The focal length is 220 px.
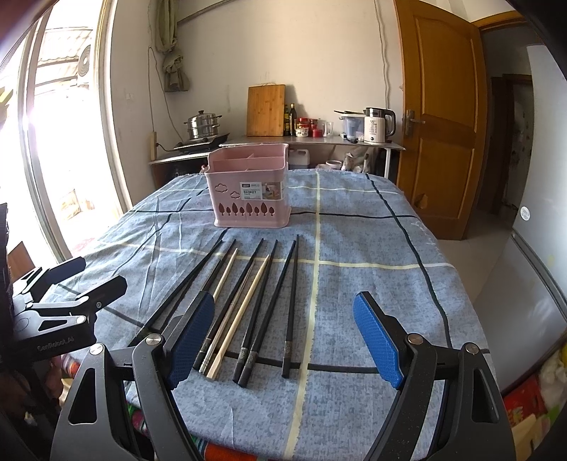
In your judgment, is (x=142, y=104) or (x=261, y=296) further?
(x=142, y=104)

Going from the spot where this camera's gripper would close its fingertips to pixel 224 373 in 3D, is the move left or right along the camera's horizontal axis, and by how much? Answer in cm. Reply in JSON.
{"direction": "left", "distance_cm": 5.6}

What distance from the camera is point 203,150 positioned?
137.2 centimetres

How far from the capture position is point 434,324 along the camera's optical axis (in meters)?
0.191

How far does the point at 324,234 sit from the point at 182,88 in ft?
6.437

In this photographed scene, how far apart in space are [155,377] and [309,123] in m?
1.759

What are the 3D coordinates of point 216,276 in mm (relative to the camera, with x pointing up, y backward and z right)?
(-54, -293, -92)

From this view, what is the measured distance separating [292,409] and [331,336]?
87 mm

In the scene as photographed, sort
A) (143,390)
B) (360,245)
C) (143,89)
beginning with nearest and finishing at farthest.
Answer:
(143,390), (360,245), (143,89)

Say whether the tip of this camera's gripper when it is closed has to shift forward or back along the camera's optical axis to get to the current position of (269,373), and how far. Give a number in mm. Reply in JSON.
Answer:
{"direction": "forward", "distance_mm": 45}

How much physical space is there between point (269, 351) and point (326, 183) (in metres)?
0.497

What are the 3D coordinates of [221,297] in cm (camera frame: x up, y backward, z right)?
(-7.5, -26.1, -7.7)

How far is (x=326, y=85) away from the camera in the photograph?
137.4cm

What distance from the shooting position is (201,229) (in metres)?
0.402

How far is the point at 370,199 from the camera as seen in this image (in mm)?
491

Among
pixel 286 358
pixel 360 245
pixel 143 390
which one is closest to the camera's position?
pixel 143 390

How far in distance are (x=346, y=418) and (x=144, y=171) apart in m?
1.814

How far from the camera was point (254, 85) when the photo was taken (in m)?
1.456

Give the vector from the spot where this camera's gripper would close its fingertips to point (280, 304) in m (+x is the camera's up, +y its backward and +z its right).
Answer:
(-0.041, -0.119, -0.003)

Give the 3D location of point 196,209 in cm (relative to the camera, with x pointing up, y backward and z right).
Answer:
(6.8, -48.7, -20.4)

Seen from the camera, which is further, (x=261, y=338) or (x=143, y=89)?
(x=143, y=89)

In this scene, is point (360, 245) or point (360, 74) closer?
point (360, 245)

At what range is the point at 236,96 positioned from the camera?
152.6 cm

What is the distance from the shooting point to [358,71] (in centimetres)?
125.6

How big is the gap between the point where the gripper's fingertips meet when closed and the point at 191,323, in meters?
0.061

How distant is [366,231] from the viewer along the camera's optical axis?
36.7 cm

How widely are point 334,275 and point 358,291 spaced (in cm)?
4.2
